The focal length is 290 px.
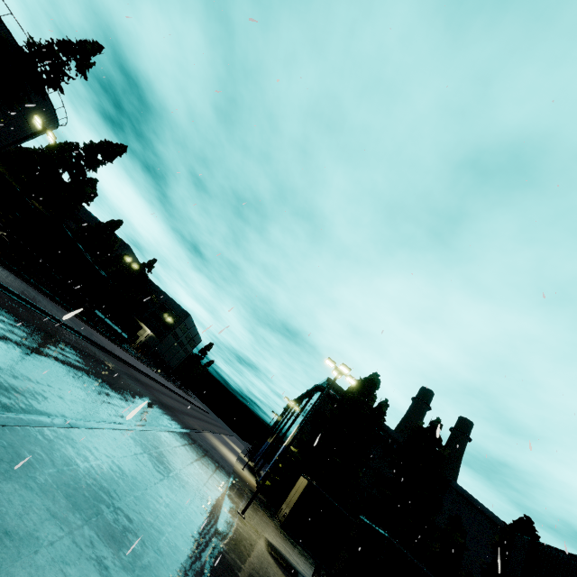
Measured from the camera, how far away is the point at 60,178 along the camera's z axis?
107 ft

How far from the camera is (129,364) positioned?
3412 centimetres

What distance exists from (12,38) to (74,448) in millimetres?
37990

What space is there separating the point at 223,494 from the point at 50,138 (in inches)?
1279

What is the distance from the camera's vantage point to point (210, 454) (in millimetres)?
23672

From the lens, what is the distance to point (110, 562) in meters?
4.84

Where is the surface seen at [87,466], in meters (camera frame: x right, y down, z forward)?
(-4.77, 4.24, 6.86)

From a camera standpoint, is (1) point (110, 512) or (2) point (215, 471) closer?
(1) point (110, 512)

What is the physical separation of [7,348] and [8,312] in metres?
5.25

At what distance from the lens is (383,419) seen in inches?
1038

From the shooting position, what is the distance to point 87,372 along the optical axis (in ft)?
52.1

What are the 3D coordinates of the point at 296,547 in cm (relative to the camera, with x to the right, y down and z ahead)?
(53, 1802, 2006)

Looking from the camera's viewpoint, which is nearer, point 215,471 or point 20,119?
point 215,471

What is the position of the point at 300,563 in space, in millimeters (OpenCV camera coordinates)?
(715, 16170, 16938)

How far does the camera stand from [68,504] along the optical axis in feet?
17.1

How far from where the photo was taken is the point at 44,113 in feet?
103

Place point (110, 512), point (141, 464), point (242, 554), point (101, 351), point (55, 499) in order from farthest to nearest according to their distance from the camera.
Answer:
1. point (101, 351)
2. point (242, 554)
3. point (141, 464)
4. point (110, 512)
5. point (55, 499)

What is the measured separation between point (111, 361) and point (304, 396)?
32.0 m

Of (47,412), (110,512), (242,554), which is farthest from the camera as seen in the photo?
(242,554)

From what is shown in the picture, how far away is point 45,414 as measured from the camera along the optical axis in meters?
8.09

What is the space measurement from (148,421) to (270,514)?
42.8 ft

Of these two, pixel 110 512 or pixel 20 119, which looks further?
pixel 20 119

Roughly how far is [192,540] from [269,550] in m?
8.59
